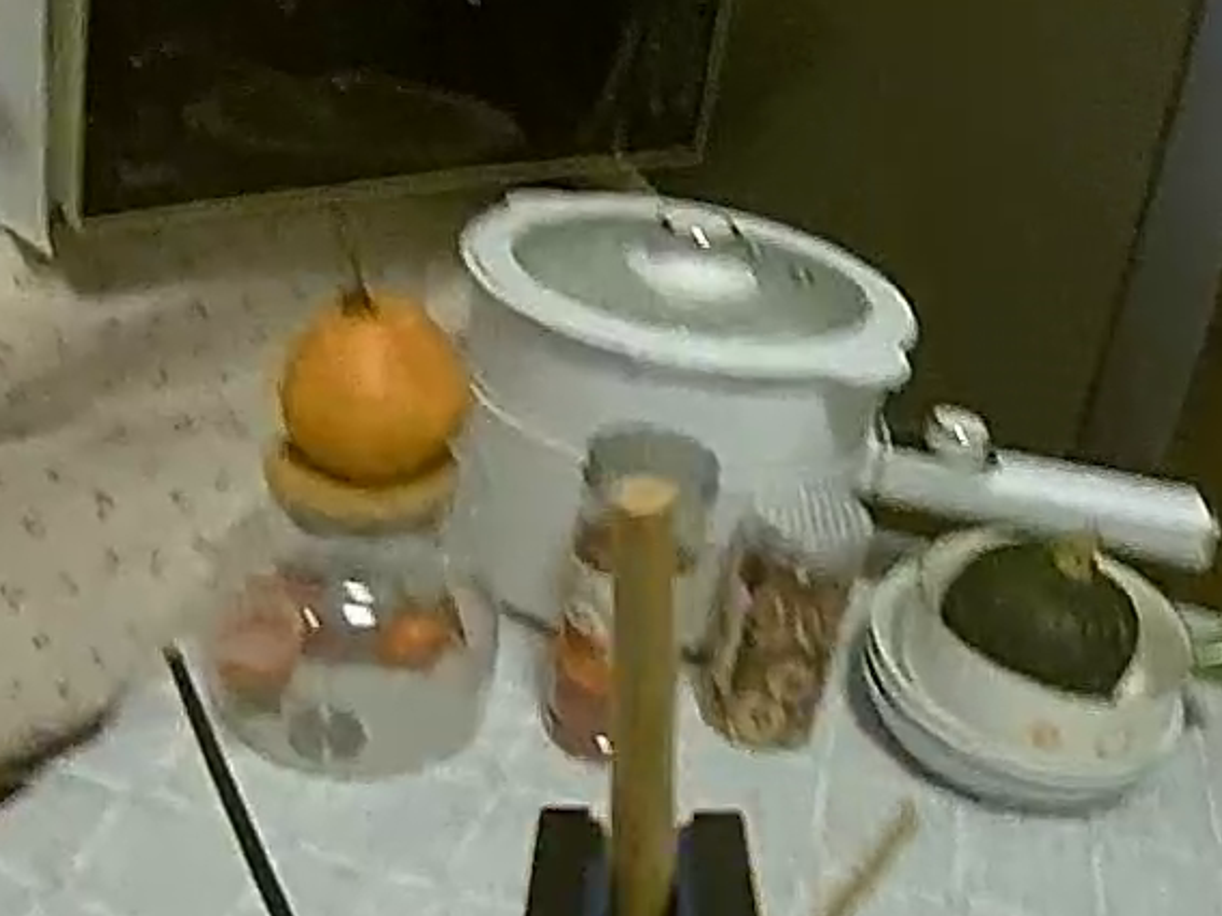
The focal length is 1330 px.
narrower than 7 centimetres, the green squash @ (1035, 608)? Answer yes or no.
no

